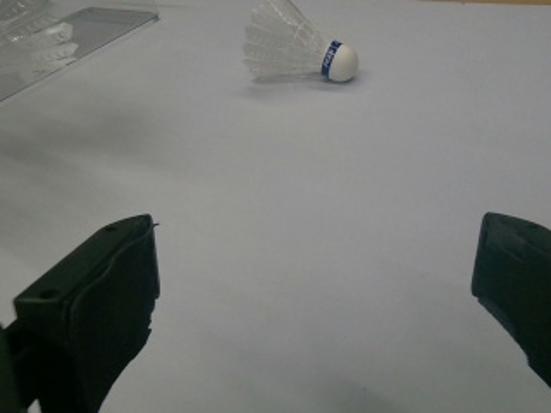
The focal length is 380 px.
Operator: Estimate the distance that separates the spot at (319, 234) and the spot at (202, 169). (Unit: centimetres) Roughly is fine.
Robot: 9 centimetres
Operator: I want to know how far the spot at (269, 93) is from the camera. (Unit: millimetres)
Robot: 286 millimetres
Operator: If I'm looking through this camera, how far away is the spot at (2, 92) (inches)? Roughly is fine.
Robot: 14 inches
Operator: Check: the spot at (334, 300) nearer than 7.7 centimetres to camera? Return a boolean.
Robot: False
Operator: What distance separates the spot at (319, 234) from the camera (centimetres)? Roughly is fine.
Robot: 18 centimetres
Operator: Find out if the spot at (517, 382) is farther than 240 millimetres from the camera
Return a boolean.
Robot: False
